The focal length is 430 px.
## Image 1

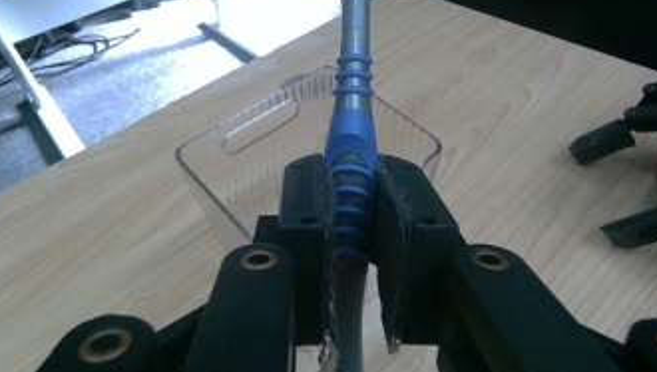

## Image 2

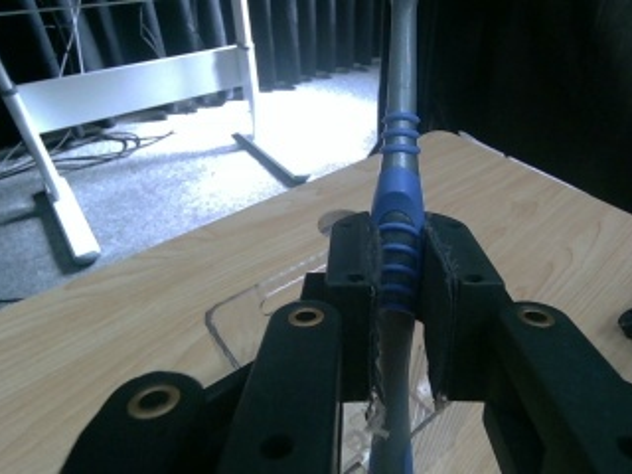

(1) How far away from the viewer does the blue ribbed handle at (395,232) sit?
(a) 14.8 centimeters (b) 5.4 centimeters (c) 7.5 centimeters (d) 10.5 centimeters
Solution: (d) 10.5 centimeters
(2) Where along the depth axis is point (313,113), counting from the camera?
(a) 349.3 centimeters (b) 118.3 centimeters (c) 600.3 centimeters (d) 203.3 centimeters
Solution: (d) 203.3 centimeters
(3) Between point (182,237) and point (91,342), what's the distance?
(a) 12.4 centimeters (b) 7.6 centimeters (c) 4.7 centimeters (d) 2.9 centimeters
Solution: (a) 12.4 centimeters
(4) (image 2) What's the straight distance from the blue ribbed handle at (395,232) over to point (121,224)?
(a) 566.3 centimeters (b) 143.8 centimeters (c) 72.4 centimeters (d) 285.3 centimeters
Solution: (b) 143.8 centimeters
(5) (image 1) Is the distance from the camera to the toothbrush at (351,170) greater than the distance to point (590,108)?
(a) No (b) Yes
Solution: (a) No
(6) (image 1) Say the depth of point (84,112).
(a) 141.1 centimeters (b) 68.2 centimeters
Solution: (a) 141.1 centimeters
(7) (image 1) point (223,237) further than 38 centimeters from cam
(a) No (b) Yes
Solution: (a) No
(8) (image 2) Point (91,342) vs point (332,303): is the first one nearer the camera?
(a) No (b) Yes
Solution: (a) No
